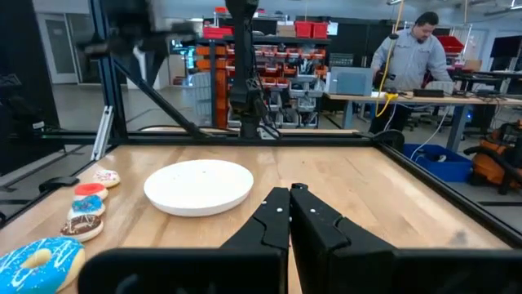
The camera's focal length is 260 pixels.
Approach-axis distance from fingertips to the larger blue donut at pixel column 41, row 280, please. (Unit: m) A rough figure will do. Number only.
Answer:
0.10
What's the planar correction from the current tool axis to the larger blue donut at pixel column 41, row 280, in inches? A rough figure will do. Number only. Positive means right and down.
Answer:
(-9, 6)
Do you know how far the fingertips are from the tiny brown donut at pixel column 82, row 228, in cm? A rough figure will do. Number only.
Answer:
37
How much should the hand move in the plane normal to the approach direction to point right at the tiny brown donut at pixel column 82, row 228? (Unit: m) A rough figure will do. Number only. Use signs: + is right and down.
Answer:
(-0.26, 0.17)
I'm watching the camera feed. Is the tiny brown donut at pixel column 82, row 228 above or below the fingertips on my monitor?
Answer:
below
